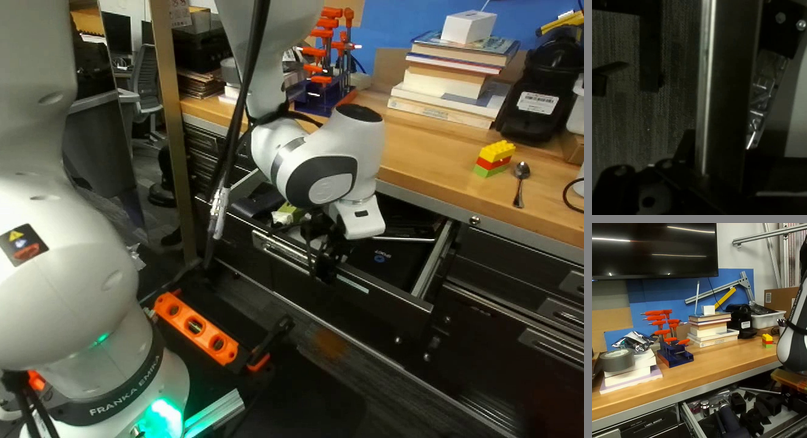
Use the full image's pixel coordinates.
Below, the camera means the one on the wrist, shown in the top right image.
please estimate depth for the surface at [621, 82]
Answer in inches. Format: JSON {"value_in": 39.4}
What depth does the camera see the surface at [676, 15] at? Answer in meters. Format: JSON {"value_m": 0.897}
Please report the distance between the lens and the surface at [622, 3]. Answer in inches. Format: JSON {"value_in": 22.0}
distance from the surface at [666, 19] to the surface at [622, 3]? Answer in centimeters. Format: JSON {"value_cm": 36.0}
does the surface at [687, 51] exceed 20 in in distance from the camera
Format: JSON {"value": true}
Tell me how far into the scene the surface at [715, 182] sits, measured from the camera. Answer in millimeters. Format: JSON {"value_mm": 94}
